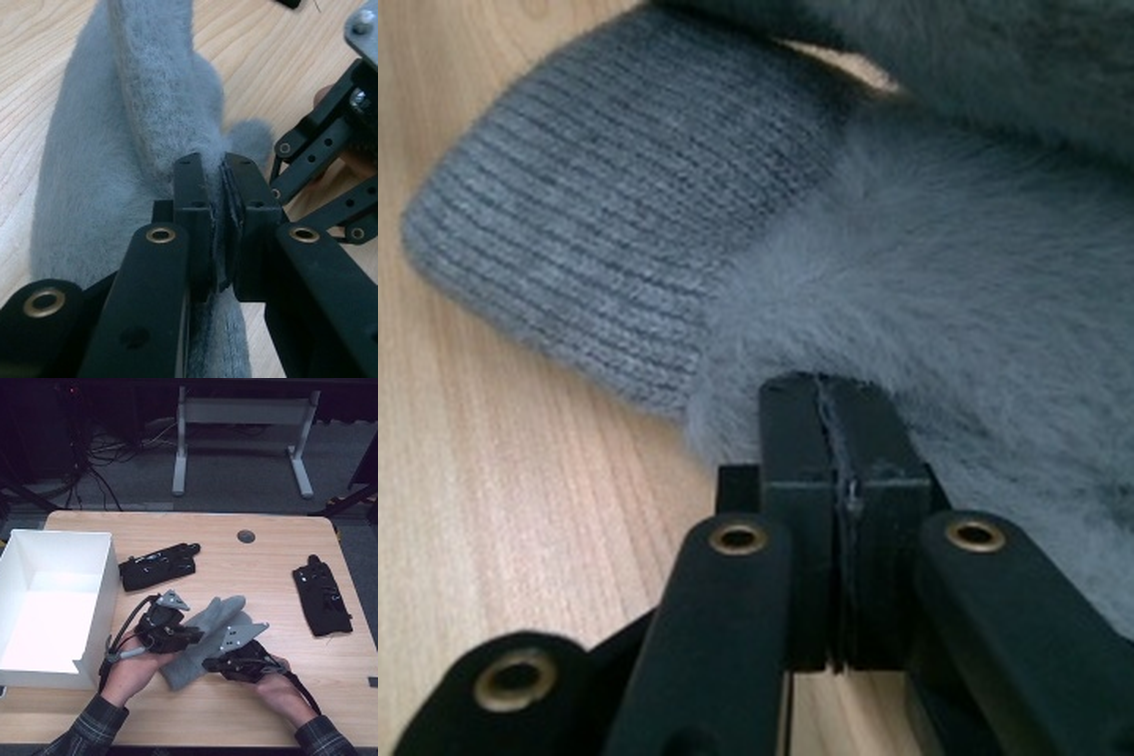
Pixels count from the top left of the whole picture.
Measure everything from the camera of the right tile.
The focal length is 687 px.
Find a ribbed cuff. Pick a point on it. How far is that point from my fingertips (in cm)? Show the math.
Where the fingertips would meet: pixel (812, 418), depth: about 11.2 cm
Ribbed cuff: pixel (597, 222), depth: about 11.6 cm
Ahead = object depth - fingertip depth = 11.6 - 11.2 = 0.4 cm
Right of the fingertips: about -3.6 cm
Down from the fingertips: about -3.3 cm
Distance = sqrt(ahead^2 + right^2 + down^2) = sqrt(0.4^2 + (-3.6)^2 + (-3.3)^2) = 4.9 cm
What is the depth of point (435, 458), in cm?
13.2
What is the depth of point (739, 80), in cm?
12.5
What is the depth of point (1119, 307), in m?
0.095
